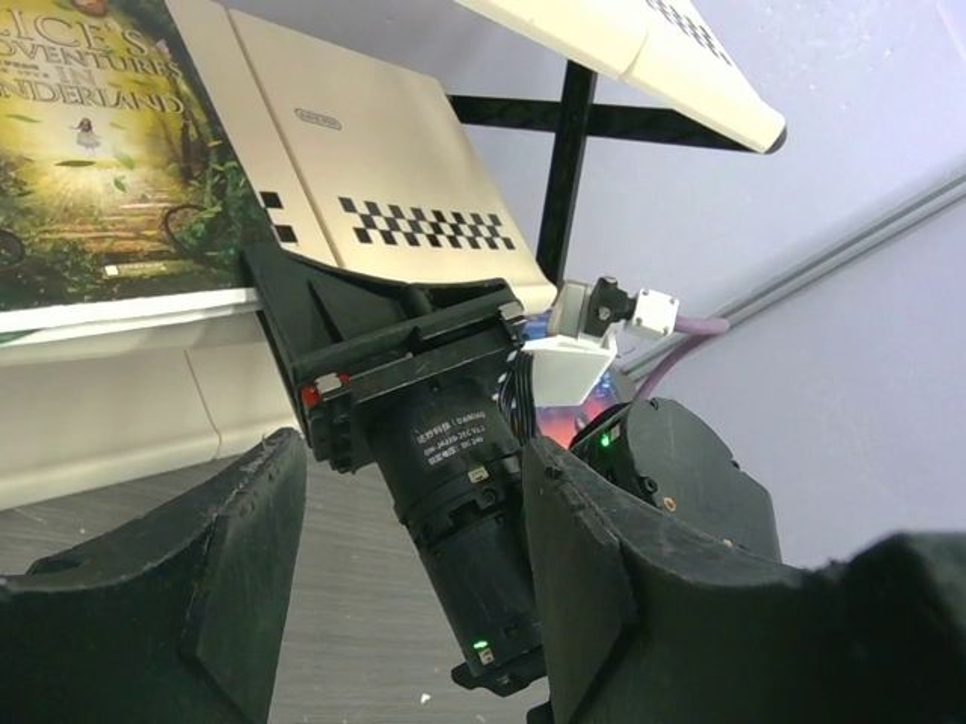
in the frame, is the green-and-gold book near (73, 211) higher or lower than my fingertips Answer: Higher
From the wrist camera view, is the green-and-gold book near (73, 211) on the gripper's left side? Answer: Yes
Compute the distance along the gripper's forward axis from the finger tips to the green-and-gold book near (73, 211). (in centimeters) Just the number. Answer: 13.4
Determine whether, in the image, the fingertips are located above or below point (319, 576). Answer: Above
